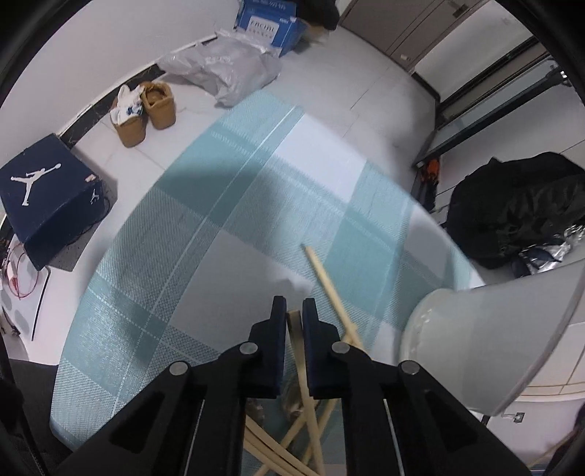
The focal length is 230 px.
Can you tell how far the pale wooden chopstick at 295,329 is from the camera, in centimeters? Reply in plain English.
Approximately 11.3 centimetres.
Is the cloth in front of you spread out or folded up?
It is spread out flat over the surface.
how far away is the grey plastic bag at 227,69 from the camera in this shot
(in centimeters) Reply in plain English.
52.5 centimetres.
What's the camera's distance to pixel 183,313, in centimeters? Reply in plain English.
Roughly 12.2 centimetres.
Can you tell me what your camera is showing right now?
My black gripper is over a teal and white checked cloth with thin wooden sticks on it, a white container stands to the right, and shoes, a plastic bag and a dark blue box are on the floor beyond.
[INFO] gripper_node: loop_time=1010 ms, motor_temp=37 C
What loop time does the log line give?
1010 ms
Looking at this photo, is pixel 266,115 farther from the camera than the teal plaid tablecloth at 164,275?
Yep
